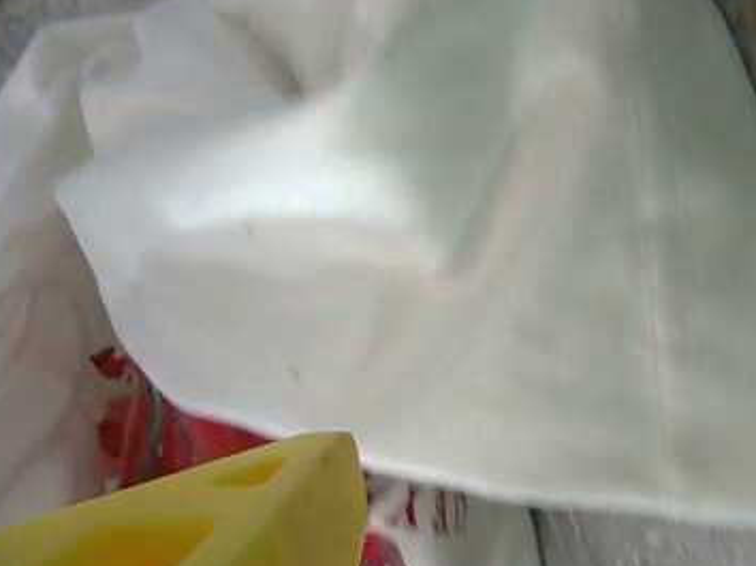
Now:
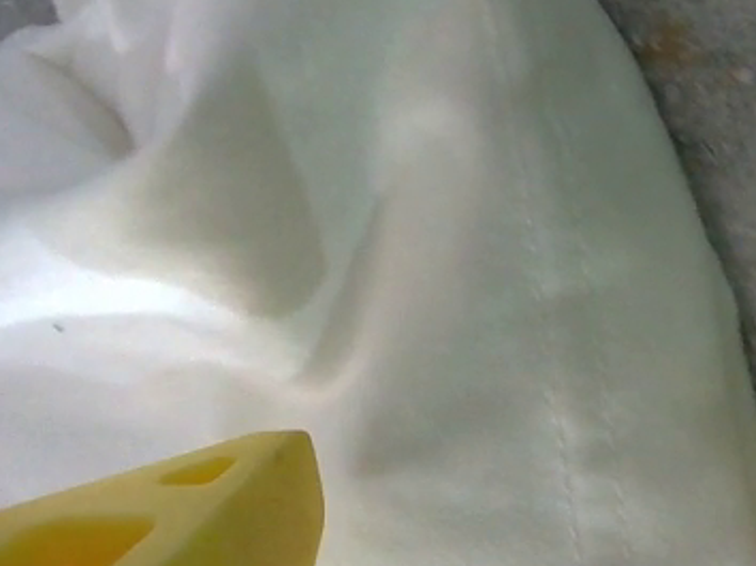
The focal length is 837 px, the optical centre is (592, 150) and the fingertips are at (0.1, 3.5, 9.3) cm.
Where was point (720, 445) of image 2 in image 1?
out of view
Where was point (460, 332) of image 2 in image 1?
[576, 240]
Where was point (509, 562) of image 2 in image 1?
[606, 435]
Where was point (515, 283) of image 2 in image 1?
[623, 204]
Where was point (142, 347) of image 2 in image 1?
[315, 247]
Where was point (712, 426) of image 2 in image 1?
out of view
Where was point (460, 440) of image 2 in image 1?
[571, 331]
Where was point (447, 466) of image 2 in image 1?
[559, 351]
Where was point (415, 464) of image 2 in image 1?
[533, 347]
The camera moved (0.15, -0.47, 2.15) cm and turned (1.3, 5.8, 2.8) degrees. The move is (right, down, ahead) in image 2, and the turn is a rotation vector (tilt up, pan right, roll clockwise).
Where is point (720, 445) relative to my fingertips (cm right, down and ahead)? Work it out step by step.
Same point in image 1: out of view, so can't triangulate
Depth by eye: about 9.9 cm
Right of the camera = (x - centre x) * depth / focal length = (720 - 592) * 9.9 / 837 = 1.5 cm
Down from the camera = (y - centre y) * depth / focal length = (445 - 150) * 9.9 / 837 = 3.5 cm
Offset = (right, down, depth) - fingertips = (1.5, 3.5, 9.9) - (0.1, 3.5, 9.3) = (1.4, 0.0, 0.6) cm
Is that point where the fingertips would close? maybe
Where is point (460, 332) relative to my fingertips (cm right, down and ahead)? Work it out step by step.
Same point in image 1: (576, 240)
Lens distortion: small
Corrected for the turn = (576, 240) rotated by (-1.3, -5.8, -2.8) degrees = (496, 263)
Parallax in y = 263 - 332 = -69 px
Pixels from centre = 263 - 150 = 113 px
Depth = (focal length * move down - pixels from centre * move ahead) / parallax = (837 * (-0.47) - 113 * 2.15) / (-69) = (-393.39 - 242.95) / (-69) = -636.34 / (-69) = 9.2 cm
Right of the camera = (x - centre x) * depth / focal length = (460 - 592) * 9.2 / 837 = -1.5 cm
Down from the camera = (y - centre y) * depth / focal length = (332 - 150) * 9.2 / 837 = 2.0 cm
Offset = (right, down, depth) - fingertips = (-1.5, 2.0, 9.2) - (0.1, 3.5, 9.3) = (-1.6, -1.5, -0.1) cm
Is that point where the fingertips would close? maybe
